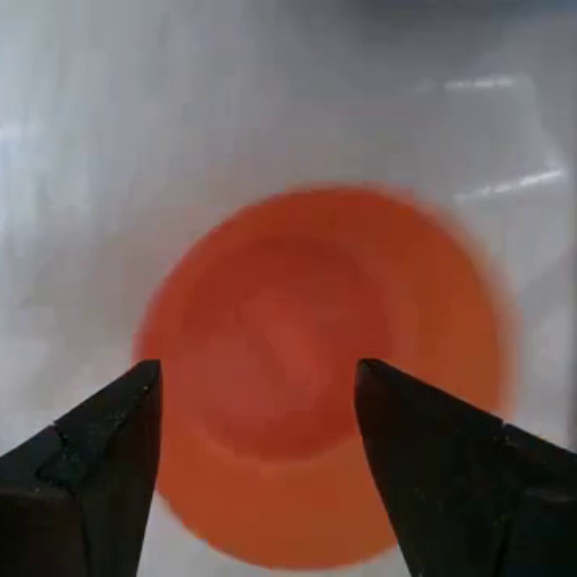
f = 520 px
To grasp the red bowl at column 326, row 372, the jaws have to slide right.
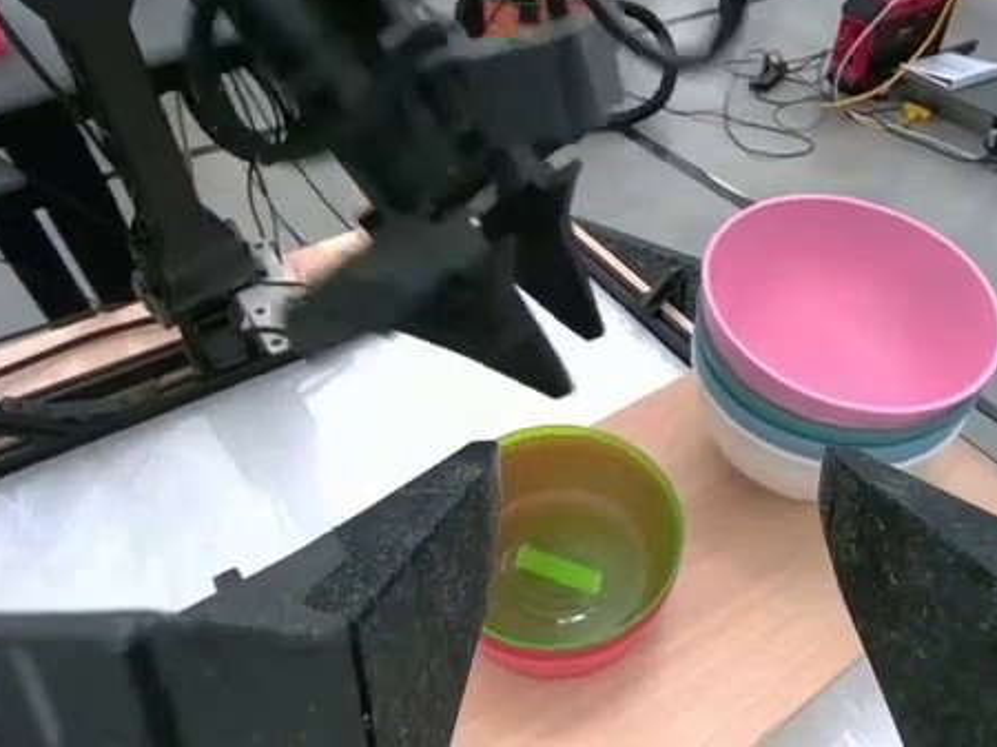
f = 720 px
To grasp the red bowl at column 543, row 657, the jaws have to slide left.
